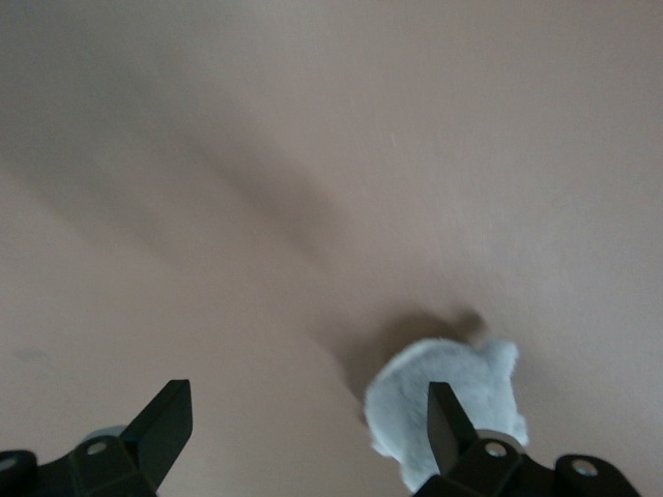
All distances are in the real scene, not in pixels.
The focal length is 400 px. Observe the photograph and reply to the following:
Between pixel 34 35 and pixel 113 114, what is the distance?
5.6 cm

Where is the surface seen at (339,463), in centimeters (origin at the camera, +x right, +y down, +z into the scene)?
(0.3, 16.4, 31.0)

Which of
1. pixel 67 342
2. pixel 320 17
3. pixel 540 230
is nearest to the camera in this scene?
pixel 320 17

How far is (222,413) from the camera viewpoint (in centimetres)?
29.8

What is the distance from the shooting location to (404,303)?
0.890 feet

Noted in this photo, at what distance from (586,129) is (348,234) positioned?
0.156m

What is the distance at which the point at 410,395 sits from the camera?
22.6 centimetres

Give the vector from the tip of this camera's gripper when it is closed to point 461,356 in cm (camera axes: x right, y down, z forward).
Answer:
(8.4, -0.2, 7.0)

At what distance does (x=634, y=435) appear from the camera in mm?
301

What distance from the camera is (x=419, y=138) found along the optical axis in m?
0.240

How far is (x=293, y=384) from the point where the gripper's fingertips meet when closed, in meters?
0.132

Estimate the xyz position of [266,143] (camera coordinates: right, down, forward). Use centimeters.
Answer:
(-4.1, -6.6, 24.2)

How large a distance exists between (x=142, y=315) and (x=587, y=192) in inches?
11.93

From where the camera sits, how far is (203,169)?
0.809ft

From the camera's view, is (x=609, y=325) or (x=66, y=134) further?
(x=609, y=325)

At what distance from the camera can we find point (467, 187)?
0.816 feet

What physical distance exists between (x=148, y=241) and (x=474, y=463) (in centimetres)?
23.1

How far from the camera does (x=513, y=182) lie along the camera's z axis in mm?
248

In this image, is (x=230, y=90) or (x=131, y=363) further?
(x=131, y=363)

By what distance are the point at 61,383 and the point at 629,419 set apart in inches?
16.59

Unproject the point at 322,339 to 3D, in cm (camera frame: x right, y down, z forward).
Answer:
(-0.8, 6.0, 27.9)

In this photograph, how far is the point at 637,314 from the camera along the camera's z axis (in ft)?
0.895

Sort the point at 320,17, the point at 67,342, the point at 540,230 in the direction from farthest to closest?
the point at 67,342, the point at 540,230, the point at 320,17

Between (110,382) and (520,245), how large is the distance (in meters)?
0.303

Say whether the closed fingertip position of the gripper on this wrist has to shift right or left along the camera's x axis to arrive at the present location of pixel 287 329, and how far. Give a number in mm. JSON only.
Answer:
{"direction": "left", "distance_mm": 22}

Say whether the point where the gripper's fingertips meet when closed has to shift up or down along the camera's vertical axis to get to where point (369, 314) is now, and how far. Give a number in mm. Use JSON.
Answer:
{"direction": "up", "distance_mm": 21}

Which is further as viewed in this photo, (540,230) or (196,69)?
(540,230)
